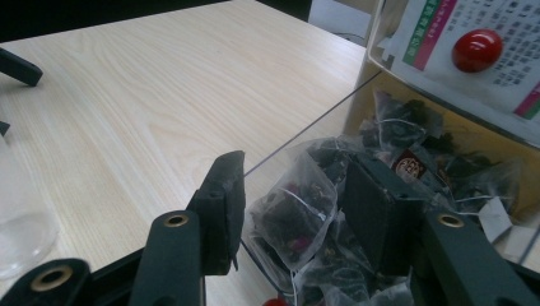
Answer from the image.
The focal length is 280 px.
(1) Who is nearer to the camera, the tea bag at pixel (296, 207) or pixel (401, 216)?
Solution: Pixel (401, 216).
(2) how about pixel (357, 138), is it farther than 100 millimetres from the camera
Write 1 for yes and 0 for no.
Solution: 1
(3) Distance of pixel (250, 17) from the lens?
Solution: 500 millimetres.
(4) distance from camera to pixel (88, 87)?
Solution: 314 millimetres.
